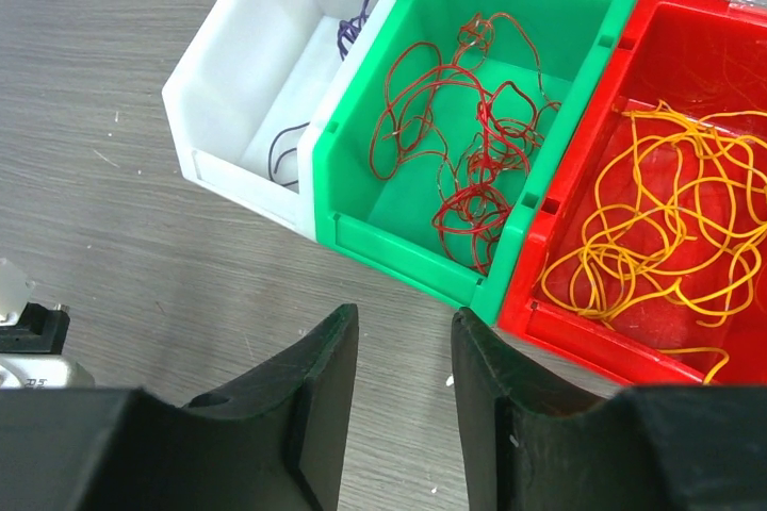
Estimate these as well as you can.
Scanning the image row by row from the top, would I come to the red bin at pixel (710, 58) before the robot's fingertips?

Yes.

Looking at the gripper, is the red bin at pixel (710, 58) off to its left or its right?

I'd say right.

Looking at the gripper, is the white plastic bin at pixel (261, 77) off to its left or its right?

I'd say left.

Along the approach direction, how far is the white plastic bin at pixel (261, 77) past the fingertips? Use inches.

9.1 in or so.

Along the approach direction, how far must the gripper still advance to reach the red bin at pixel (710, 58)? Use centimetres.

Approx. 14.9 cm.

